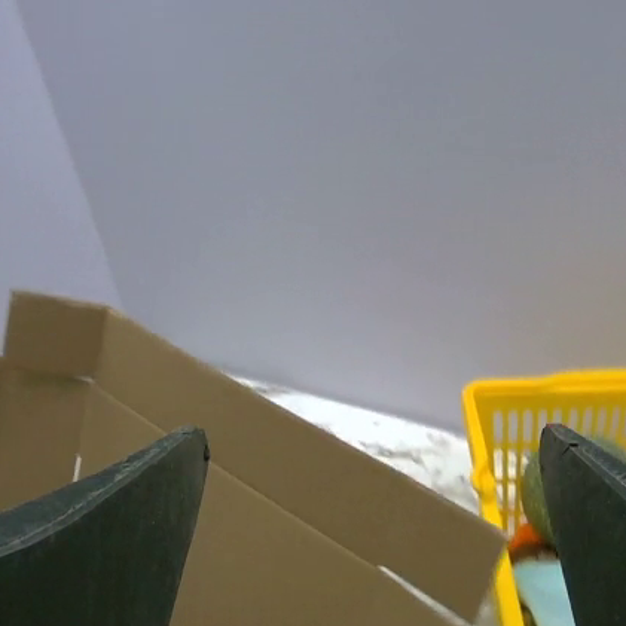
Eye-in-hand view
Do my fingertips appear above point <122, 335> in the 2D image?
No.
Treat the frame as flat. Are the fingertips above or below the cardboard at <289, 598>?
The fingertips appear above the cardboard at <289, 598> in the frame.
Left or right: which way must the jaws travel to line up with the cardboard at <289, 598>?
The answer is left.
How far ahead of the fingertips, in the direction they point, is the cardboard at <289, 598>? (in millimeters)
35 millimeters in the pointing direction.
